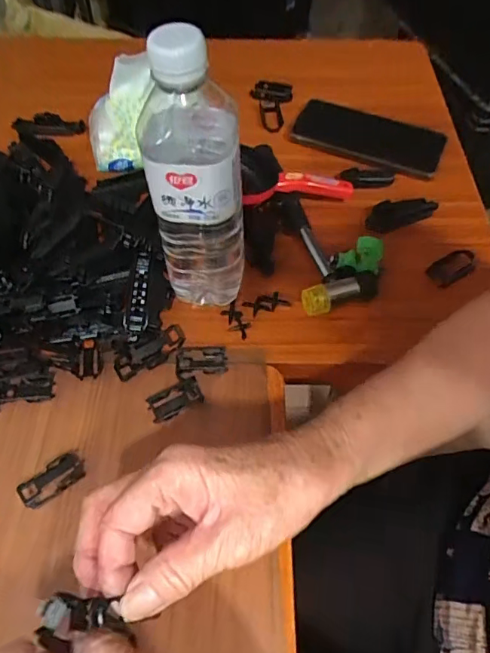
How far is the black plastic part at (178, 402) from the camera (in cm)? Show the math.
Opposite edges: (151, 412), (199, 386)
Physical size ~ 4.2 cm
Size in the image = sqrt((199 - 151)**2 + (412 - 386)**2) = 55 px
Focal length ~ 500 px
Distance = focal length * physical size / size in the image = 500 * 4.2 / 55 = 38.2 cm
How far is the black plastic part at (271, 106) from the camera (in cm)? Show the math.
Opposite edges: (271, 81), (271, 133)
Physical size ~ 6.1 cm
Size in the image = 133 - 81 = 52 px
Distance = focal length * physical size / size in the image = 500 * 6.1 / 52 = 58.7 cm
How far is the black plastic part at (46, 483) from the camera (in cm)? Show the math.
Opposite edges: (22, 502), (83, 458)
Physical size ~ 5.2 cm
Size in the image = sqrt((83 - 22)**2 + (502 - 458)**2) = 75 px
Distance = focal length * physical size / size in the image = 500 * 5.2 / 75 = 34.7 cm
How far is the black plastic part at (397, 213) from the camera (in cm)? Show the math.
Opposite edges: (365, 228), (438, 203)
Physical size ~ 7.6 cm
Size in the image = sqrt((438 - 365)**2 + (228 - 203)**2) = 77 px
Distance = focal length * physical size / size in the image = 500 * 7.6 / 77 = 49.4 cm
